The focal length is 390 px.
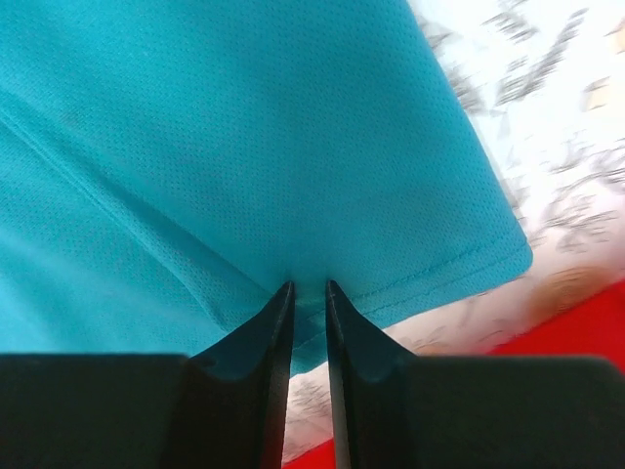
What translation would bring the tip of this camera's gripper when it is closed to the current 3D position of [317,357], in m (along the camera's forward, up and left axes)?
(0.016, -0.032, -0.004)

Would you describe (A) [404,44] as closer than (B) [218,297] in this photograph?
Yes

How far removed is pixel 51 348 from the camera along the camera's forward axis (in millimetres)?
163

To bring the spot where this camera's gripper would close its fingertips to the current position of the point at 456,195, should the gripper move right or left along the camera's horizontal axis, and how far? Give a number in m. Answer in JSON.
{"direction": "right", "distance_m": 0.050}

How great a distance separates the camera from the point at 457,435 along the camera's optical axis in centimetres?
3.0

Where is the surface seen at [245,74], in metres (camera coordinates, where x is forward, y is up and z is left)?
(0.109, 0.047, 0.019)

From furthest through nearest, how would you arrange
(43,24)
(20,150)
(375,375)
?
(20,150) → (43,24) → (375,375)

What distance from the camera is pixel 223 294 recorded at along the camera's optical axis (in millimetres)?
147

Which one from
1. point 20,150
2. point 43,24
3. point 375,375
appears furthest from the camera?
point 20,150

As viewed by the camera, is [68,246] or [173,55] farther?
[68,246]

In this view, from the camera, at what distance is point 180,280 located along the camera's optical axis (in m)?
0.14

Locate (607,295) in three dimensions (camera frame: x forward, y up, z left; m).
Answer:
(0.157, -0.023, -0.122)

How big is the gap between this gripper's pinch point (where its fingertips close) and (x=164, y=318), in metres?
0.06

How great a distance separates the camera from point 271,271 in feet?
0.48

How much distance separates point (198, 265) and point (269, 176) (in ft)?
0.14

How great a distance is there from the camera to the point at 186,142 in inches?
4.74

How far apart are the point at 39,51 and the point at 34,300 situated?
95 millimetres

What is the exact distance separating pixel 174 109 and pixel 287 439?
17.8 cm

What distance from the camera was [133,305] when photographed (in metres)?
0.15

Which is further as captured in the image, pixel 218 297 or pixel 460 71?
pixel 218 297

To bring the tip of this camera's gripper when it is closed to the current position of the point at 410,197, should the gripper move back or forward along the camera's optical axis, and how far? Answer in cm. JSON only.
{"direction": "back", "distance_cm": 2.0}

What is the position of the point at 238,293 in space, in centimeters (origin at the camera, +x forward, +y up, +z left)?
(14.8, -2.1, 2.9)

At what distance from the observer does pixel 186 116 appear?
0.12m

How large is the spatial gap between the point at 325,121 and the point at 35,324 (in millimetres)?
144

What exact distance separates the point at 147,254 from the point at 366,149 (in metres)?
0.09

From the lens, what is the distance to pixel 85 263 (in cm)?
14.1

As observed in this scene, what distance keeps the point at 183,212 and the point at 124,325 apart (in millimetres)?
63
